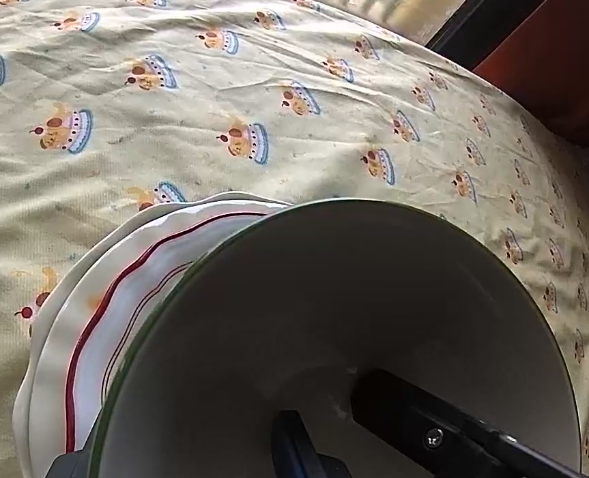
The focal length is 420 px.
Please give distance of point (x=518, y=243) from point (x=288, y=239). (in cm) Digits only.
39.8
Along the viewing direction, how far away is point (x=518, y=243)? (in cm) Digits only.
41.2
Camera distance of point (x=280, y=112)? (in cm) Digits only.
30.7
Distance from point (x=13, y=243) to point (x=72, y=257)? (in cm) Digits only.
3.1
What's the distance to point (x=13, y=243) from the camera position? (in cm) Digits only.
17.2
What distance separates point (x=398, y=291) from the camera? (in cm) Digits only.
11.9
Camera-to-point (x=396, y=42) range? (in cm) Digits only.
47.8
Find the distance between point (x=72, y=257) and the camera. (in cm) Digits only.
18.5
